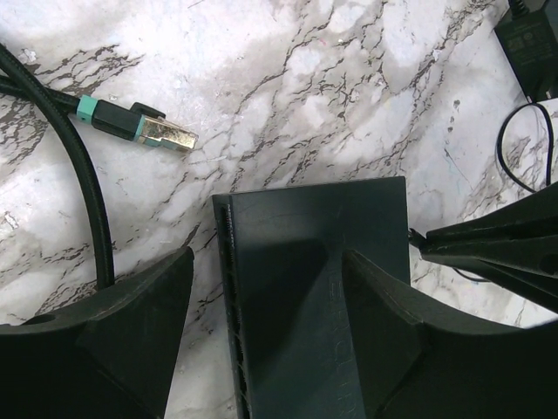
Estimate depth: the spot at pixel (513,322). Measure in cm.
Around 28.9 cm
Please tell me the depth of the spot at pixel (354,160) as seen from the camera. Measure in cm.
Around 19.7 cm
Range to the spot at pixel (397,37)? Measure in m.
Around 0.209 m
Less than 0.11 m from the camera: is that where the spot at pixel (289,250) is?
No
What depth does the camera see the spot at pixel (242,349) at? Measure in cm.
Around 14.4 cm
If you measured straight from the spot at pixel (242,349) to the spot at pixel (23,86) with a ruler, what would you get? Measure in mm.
Around 126 mm
